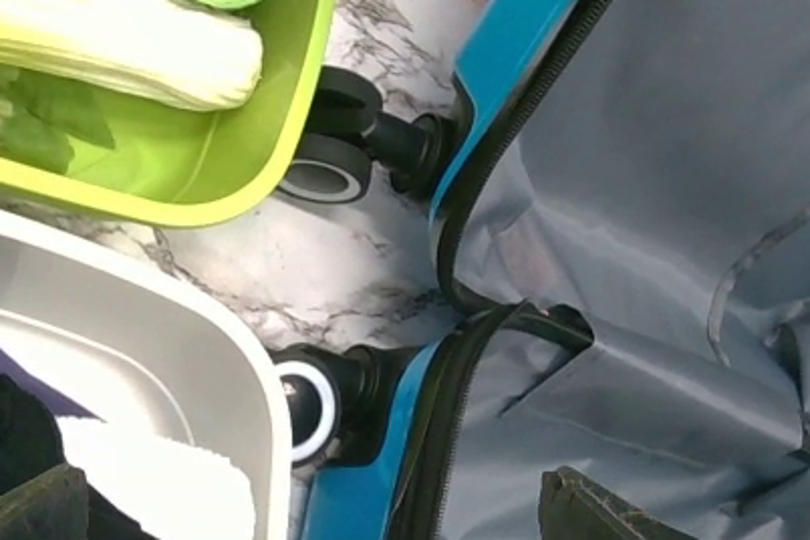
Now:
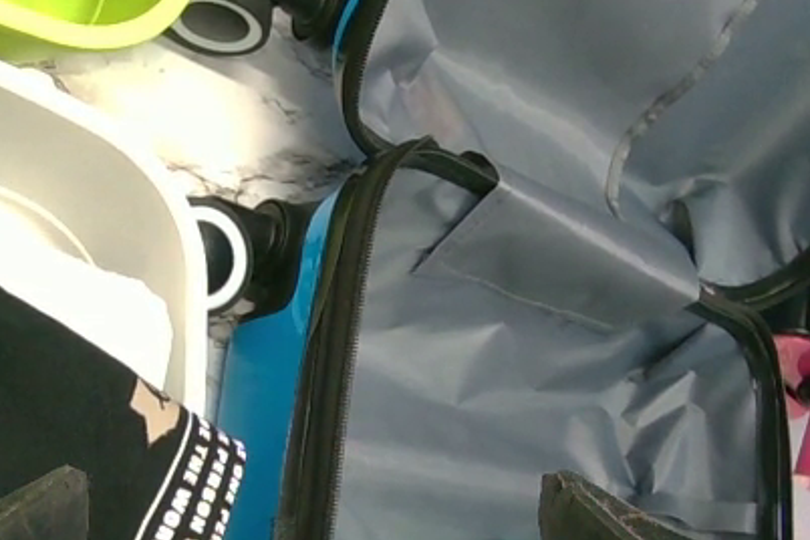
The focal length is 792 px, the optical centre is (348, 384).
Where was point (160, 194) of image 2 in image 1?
[253, 368]
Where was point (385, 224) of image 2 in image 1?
[478, 384]
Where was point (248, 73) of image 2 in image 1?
[343, 213]
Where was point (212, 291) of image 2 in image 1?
[298, 443]
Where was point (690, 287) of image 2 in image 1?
[792, 434]
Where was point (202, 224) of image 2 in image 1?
[291, 379]
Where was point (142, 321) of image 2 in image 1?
[226, 505]
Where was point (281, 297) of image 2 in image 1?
[369, 445]
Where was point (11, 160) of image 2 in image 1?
[111, 324]
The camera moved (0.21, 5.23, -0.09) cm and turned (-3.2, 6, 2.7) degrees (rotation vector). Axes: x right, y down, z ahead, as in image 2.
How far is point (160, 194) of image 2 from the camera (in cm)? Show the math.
Same point in image 1: (253, 368)
Lens distortion: small
Without the rotation = (253, 368) rotated by (3.2, -6, -2.7) degrees = (165, 330)
Parallax in y = 330 − 194 = 136 px
Pixels from centre = 330 − 384 = -54 px
Depth = (focal length × move down − pixels from centre × move ahead) / parallax = (792 × 5.23 − (-54) × (-0.09)) / 136 = (4142.16 − 4.86) / 136 = 4137.3 / 136 = 30.4 cm
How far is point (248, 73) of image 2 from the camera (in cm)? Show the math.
Same point in image 1: (343, 213)
Lens distortion: small
Without the rotation = (343, 213) rotated by (3.2, -6, -2.7) degrees = (250, 167)
Parallax in y = 167 − 73 = 94 px
Pixels from centre = 167 − 384 = -217 px
Depth = (focal length × move down − pixels from centre × move ahead) / parallax = (792 × 5.23 − (-217) × (-0.09)) / 94 = (4142.16 − 19.53) / 94 = 4122.63 / 94 = 43.9 cm
